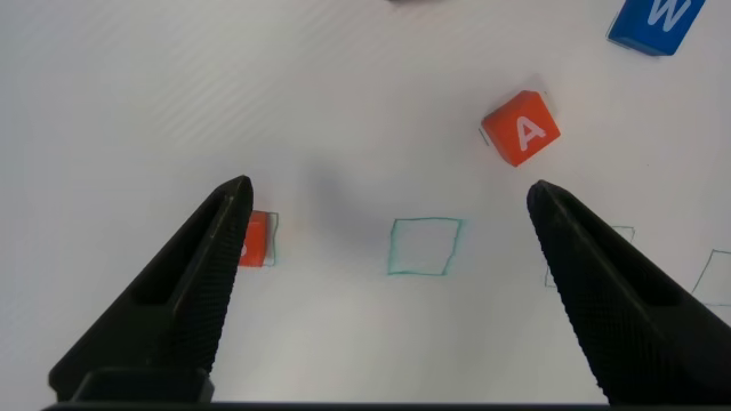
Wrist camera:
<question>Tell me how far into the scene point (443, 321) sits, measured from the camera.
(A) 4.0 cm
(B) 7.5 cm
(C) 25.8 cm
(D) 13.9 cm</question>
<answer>C</answer>
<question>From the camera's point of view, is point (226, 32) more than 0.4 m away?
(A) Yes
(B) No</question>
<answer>B</answer>
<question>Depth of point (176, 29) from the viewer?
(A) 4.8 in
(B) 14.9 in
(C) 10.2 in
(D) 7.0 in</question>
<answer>D</answer>
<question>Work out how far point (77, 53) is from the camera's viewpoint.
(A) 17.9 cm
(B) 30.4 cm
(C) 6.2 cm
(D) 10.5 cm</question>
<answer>A</answer>
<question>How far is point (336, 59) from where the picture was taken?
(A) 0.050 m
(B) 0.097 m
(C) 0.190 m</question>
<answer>C</answer>
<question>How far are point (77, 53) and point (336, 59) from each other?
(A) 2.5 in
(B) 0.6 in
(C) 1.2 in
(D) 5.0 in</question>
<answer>D</answer>
